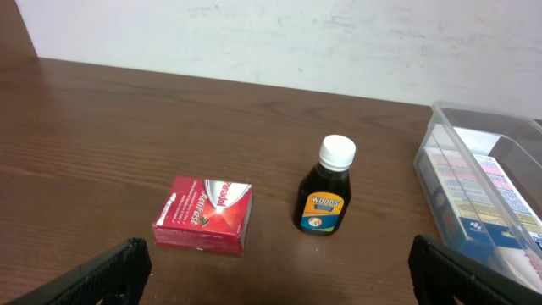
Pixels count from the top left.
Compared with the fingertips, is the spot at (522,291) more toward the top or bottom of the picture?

The spot at (522,291) is closer to the bottom edge than the fingertips.

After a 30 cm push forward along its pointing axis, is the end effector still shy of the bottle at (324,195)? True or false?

False

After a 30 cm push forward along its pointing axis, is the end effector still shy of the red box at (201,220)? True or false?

False

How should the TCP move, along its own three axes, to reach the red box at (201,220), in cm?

Move 6.7 cm left, 10.0 cm down and 13.5 cm forward.

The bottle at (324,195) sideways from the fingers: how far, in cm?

Approximately 5.0 cm right.

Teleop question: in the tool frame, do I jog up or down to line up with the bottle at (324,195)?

In the gripper's frame, pointing straight at the bottle at (324,195) requires the gripper to move down.

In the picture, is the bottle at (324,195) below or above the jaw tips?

The bottle at (324,195) appears above the jaw tips in the picture.

